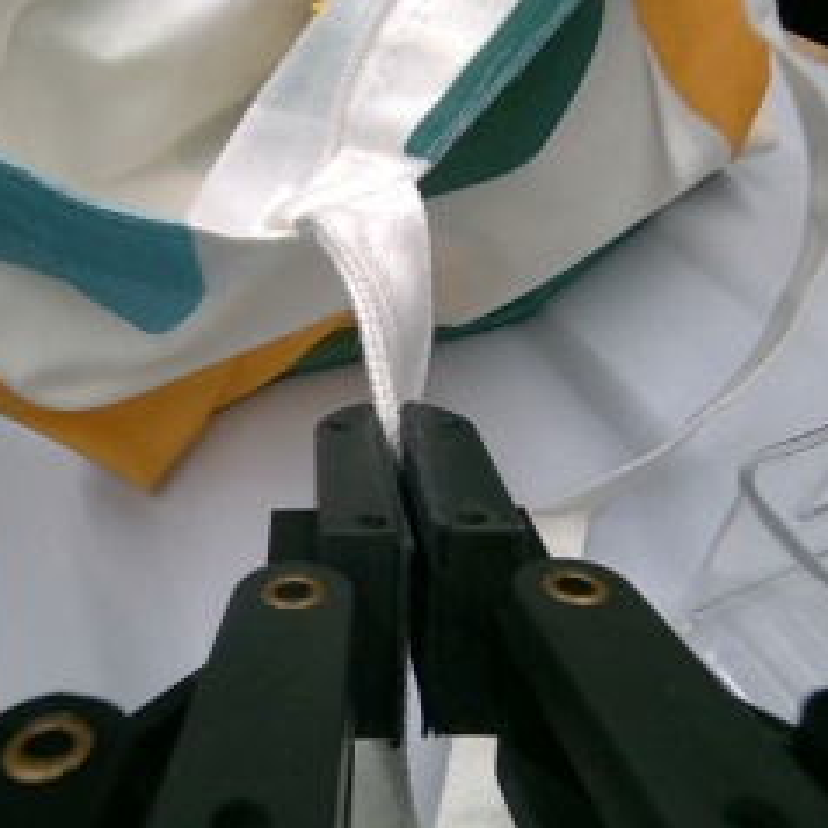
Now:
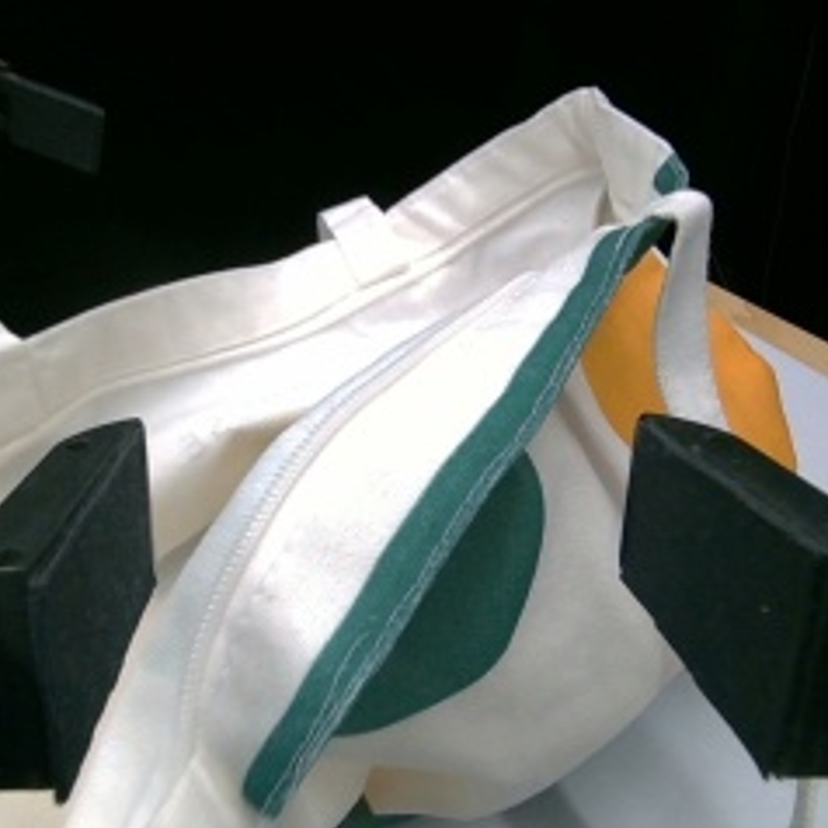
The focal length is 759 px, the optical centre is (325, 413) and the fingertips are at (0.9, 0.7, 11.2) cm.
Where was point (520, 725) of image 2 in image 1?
[533, 219]
